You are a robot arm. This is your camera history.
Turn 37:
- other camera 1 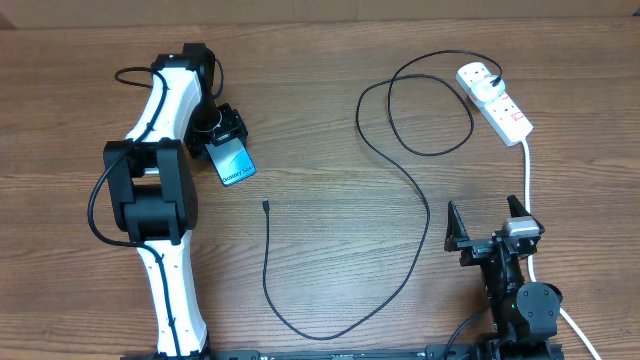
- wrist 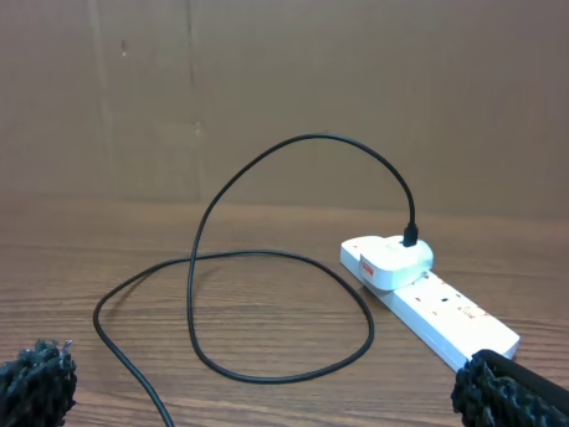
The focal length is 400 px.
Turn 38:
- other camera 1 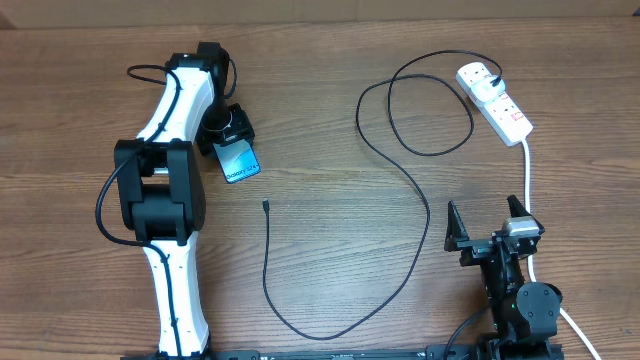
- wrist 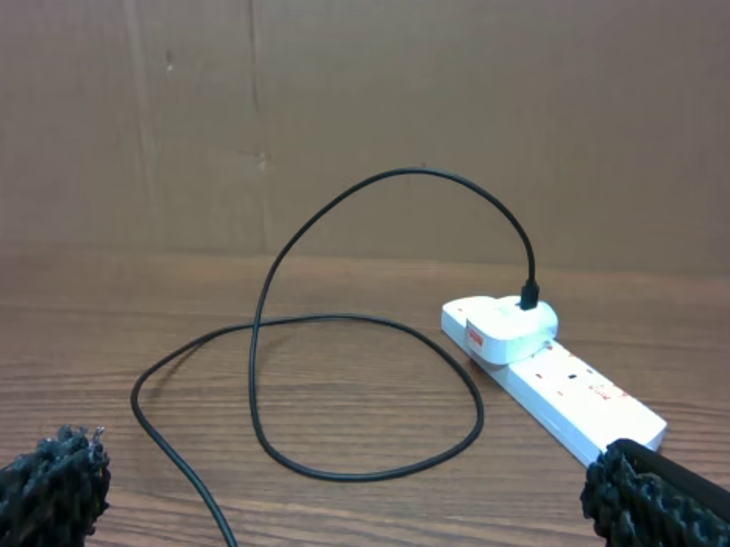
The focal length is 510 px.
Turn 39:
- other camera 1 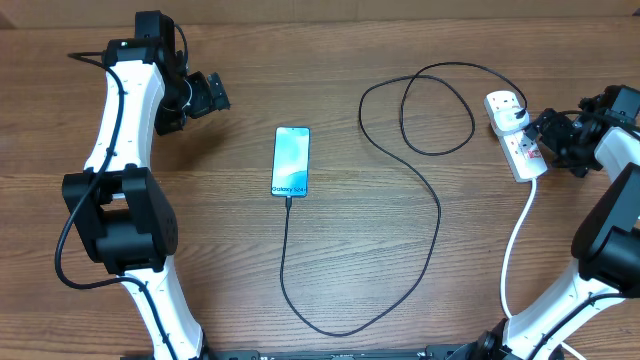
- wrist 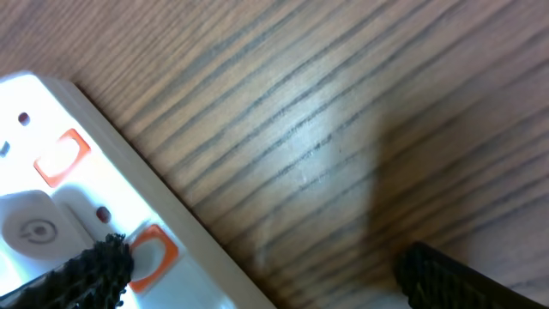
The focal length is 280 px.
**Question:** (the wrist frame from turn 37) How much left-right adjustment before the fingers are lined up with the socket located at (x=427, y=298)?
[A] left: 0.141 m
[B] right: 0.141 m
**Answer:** B

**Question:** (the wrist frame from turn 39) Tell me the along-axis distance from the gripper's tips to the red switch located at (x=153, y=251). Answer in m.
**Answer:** 0.005 m

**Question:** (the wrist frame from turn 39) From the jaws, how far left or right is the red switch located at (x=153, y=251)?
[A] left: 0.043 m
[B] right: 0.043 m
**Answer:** A

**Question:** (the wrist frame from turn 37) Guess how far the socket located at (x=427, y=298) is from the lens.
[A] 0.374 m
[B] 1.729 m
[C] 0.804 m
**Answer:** A

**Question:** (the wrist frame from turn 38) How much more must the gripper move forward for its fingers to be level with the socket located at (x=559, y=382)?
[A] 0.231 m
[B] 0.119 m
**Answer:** A

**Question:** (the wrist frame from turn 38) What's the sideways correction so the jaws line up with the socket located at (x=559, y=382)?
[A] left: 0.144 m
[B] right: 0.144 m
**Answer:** B

